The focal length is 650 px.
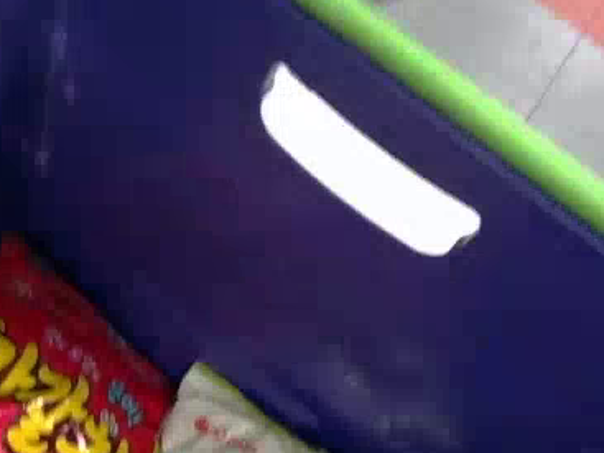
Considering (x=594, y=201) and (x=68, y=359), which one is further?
(x=68, y=359)

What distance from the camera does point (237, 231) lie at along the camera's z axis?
1.124 feet

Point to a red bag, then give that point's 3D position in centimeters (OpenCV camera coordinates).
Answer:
(66,387), at (-14.0, 9.6, 37.8)

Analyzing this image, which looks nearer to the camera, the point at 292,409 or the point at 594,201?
the point at 594,201

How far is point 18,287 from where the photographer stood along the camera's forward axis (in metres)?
0.404

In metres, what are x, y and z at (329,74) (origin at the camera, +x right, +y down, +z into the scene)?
(0.011, -0.061, 0.260)

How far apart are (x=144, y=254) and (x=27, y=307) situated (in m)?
0.083

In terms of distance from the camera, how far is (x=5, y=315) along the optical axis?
38.9 centimetres

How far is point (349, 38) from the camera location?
0.251 metres

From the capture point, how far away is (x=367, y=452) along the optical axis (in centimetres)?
39.2

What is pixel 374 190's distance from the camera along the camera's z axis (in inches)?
11.13

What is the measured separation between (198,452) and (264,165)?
189 mm

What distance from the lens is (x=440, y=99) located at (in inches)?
9.81

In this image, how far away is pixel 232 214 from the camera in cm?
33.6

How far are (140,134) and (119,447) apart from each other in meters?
0.191

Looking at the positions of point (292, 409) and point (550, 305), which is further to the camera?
point (292, 409)

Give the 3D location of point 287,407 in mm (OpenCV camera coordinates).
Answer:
(-10, 112, 406)

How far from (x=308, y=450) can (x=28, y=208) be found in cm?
24.2
